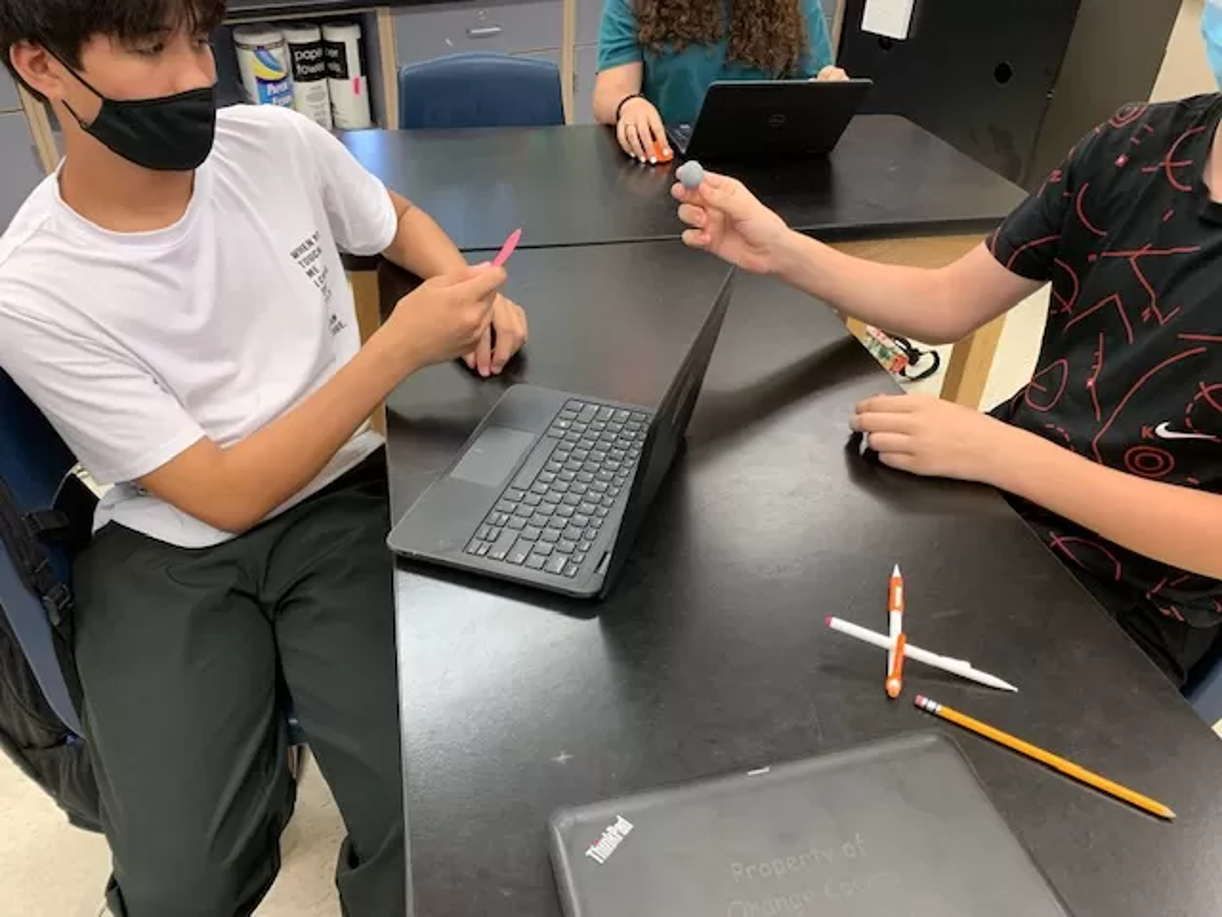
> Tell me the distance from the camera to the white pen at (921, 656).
~94.1cm
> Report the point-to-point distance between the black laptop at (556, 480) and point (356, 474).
~36.2cm
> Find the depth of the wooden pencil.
~88.2cm
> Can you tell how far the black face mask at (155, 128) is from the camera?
~114.0cm
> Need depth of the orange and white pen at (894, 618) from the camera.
~97.5cm
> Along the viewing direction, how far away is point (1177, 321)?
~111.5cm
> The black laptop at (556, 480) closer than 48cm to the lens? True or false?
false
